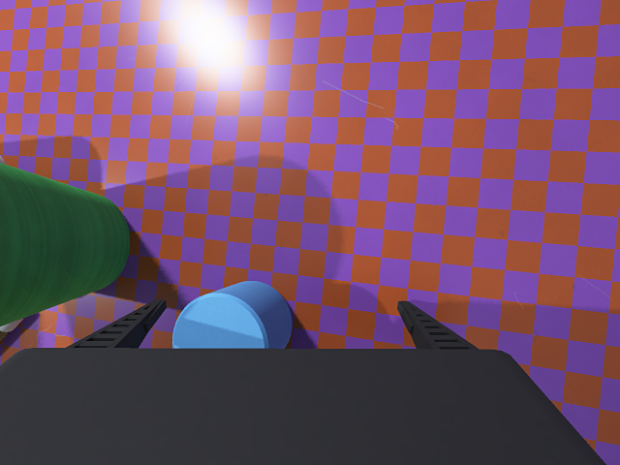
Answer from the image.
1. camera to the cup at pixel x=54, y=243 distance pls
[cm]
12.9 centimeters.
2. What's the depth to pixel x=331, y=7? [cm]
15.5 centimeters.
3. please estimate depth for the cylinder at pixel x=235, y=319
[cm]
12.3 centimeters.
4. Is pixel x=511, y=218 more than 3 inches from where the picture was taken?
Yes.
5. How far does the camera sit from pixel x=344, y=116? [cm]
15.3 centimeters.
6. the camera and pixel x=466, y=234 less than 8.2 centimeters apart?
No.
